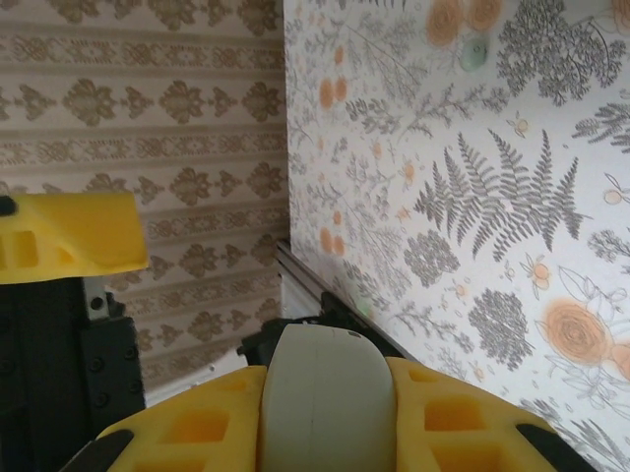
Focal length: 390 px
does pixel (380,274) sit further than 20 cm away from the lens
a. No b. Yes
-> b
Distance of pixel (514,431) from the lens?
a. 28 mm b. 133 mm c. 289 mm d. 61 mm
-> d
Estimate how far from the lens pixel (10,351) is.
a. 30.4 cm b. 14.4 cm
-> b
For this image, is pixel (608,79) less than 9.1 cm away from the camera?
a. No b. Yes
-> a
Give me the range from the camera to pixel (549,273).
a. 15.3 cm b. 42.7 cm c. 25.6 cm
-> c
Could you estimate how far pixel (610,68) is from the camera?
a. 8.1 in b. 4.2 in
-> a
